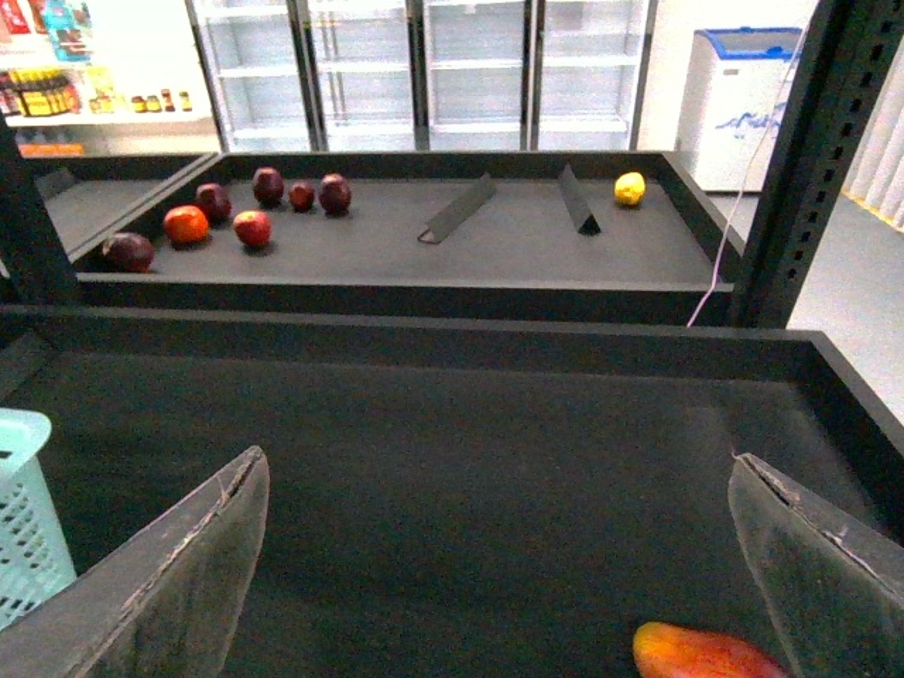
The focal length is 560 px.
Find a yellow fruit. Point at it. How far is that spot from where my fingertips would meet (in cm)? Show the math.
Where the fingertips would meet: pixel (495, 471), depth ≈ 10.0 cm
Yellow fruit: pixel (629, 188), depth ≈ 133.6 cm
Ahead = object depth - fingertip depth = 133.6 - 10.0 = 123.6 cm
Right of the fingertips ≈ 41.5 cm
Down from the fingertips ≈ -39.6 cm
Distance = √(ahead² + right² + down²) = √(123.6² + 41.5² + (-39.6)²) = 136.3 cm
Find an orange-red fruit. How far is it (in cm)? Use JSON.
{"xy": [706, 654], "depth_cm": 42.9}
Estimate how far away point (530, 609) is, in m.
0.51
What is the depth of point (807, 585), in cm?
8.1
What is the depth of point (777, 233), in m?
0.74
